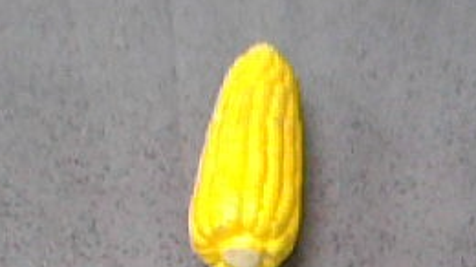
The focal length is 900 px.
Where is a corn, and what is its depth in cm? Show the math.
Location: (251, 161)
Opposite edges: (200, 159), (305, 164)
Span in pixels = sqrt((305 - 200)^2 + (164 - 159)^2) = 105 px
Actual span: about 5.1 cm
Distance = focal length * actual span / span in pixels = 900 * 5.1 / 105 = 43.7 cm
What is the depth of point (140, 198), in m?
0.469
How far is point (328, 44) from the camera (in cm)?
58.4
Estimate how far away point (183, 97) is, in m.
0.540
